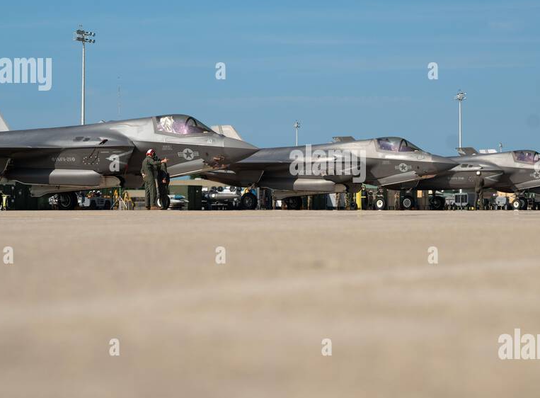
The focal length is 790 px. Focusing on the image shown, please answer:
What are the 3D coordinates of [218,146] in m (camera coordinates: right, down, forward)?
(-1.60, -1.65, 24.74)

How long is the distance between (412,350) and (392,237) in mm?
6172

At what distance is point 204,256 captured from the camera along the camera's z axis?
6.07 metres

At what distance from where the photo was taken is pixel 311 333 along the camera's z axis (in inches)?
113

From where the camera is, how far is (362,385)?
7.09 ft

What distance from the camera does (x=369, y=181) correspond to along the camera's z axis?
3044 centimetres

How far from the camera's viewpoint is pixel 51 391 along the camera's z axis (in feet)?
7.03

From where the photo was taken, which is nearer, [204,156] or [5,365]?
[5,365]

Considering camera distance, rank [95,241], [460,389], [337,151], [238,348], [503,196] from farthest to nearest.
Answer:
[503,196]
[337,151]
[95,241]
[238,348]
[460,389]

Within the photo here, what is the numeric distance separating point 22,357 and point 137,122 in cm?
2384

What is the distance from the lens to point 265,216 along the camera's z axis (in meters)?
17.5

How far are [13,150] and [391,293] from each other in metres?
24.0

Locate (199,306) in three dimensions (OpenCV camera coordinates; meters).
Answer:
(-0.31, 0.48, 3.54)

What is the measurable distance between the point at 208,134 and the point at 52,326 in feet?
73.5

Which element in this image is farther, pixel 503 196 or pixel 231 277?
pixel 503 196

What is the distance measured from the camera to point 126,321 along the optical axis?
3161 millimetres

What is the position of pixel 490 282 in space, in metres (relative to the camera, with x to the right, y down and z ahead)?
(1.26, 0.48, 4.42)

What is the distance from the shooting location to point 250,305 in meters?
3.56

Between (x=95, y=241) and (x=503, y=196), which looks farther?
(x=503, y=196)

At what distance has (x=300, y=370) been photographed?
2331 millimetres

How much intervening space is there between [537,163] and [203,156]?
60.2 ft

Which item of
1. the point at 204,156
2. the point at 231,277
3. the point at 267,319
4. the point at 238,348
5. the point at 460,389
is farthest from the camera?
the point at 204,156

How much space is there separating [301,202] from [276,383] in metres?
40.7
